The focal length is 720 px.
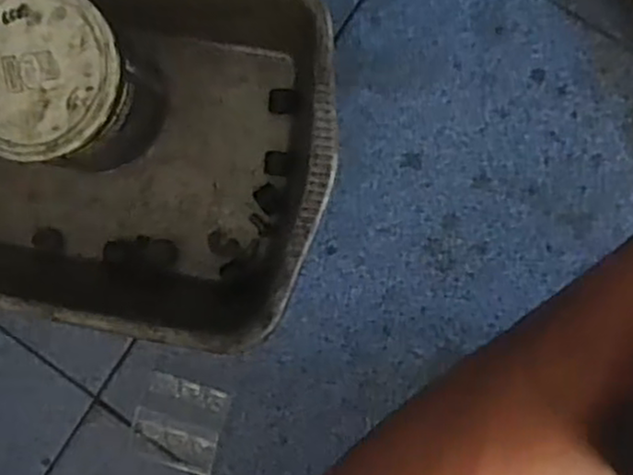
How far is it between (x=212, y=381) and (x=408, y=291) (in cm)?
14.8

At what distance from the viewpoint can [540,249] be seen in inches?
19.19

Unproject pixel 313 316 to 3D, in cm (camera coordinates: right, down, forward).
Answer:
(-0.3, 5.4, 49.5)

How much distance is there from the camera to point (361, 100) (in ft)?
1.609

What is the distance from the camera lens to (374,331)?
1.624 ft

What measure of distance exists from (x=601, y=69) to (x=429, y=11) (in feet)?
0.388

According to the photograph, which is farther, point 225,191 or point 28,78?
point 225,191

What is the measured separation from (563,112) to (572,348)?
0.267 meters

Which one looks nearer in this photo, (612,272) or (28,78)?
(612,272)

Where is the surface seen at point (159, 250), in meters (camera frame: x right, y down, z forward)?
(-0.107, 0.009, 0.487)

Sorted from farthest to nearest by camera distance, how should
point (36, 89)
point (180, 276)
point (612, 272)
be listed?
point (180, 276) > point (36, 89) > point (612, 272)

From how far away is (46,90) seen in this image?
0.396 m

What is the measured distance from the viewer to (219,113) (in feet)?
1.595

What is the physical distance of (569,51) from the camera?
0.485 m

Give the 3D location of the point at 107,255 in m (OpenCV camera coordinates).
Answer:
(-0.143, 0.012, 0.483)

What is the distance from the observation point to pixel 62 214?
498mm

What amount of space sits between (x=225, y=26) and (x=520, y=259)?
0.251 metres

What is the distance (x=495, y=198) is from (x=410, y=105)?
0.084m

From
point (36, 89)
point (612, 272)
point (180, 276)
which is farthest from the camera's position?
point (180, 276)

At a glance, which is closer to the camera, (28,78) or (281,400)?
(28,78)

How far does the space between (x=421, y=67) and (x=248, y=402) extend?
0.256 metres

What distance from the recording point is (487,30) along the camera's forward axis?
487mm

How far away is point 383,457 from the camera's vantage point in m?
0.262
